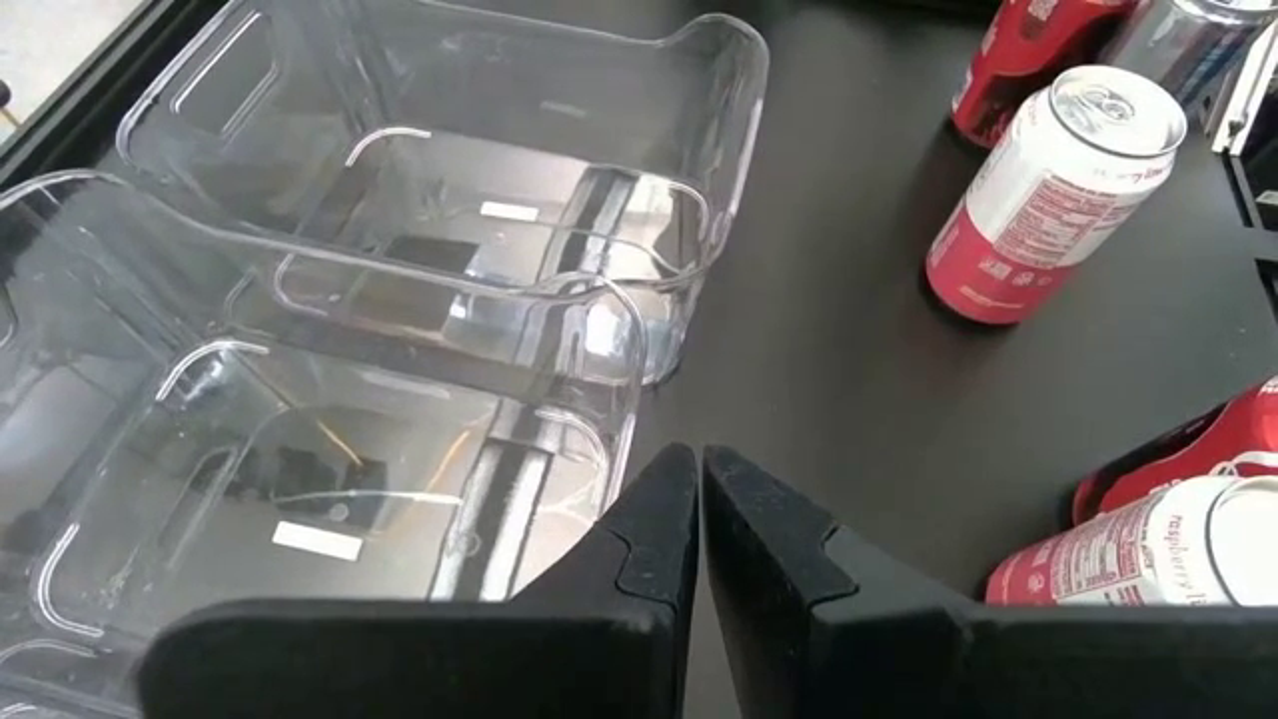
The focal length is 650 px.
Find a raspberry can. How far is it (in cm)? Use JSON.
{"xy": [1081, 160], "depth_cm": 26.3}
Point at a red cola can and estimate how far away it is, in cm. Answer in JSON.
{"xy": [1049, 32], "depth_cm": 35.9}
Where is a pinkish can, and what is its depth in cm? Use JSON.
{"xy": [1179, 550], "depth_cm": 18.6}
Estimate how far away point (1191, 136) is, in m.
0.44
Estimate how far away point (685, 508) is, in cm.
8.1
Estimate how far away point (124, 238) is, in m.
0.27
